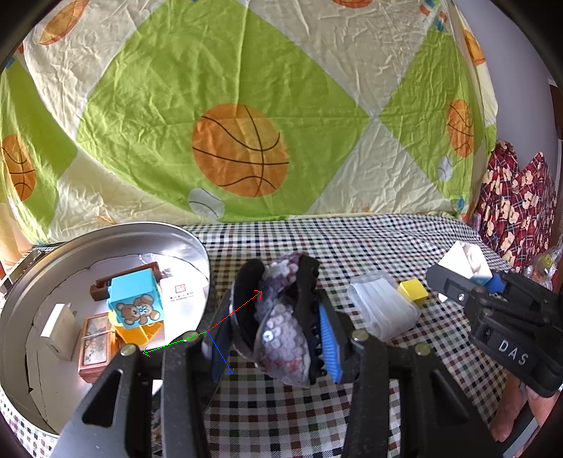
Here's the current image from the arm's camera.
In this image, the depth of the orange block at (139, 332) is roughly 15 centimeters.
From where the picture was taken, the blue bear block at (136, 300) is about 13 centimeters away.
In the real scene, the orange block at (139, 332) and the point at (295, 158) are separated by 33 centimeters, point to point.
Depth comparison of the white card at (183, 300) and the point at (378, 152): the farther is the point at (378, 152).
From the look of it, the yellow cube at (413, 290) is 20 centimeters from the camera.
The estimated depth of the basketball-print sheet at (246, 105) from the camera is 28 centimeters.
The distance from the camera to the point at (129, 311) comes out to 13 centimeters.
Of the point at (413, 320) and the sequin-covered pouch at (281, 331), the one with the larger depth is the point at (413, 320).
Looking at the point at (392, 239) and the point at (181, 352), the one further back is the point at (392, 239).
